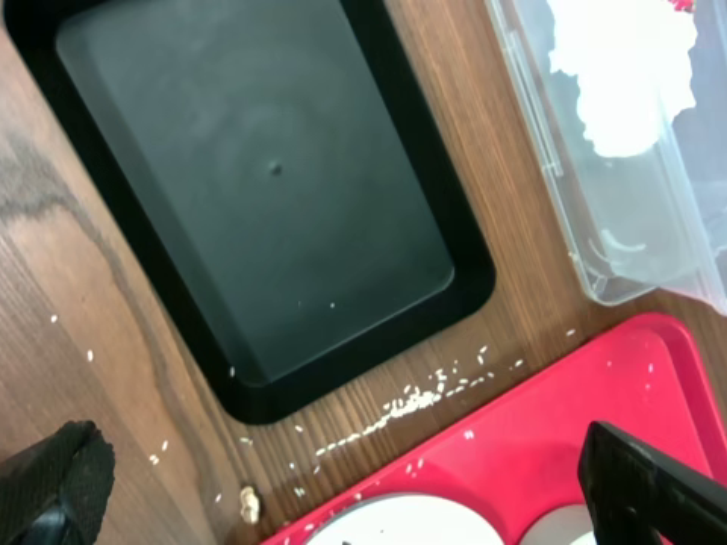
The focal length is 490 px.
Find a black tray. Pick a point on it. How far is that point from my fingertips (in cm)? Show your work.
Where the fingertips would meet: at (341, 447), depth ~ 9.5 cm
Black tray: at (240, 105), depth ~ 30.2 cm
Ahead = object depth - fingertip depth = 30.2 - 9.5 = 20.7 cm
Right of the fingertips ~ -6.5 cm
Down from the fingertips ~ -13.8 cm
Total distance = sqrt(ahead**2 + right**2 + down**2) = sqrt(20.7**2 + (-6.5)**2 + (-13.8)**2) = 25.7 cm
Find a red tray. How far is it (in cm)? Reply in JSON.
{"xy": [499, 462], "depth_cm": 37.3}
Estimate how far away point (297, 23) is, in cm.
30.3
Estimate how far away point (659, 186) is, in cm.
27.7
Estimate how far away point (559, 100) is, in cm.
33.4
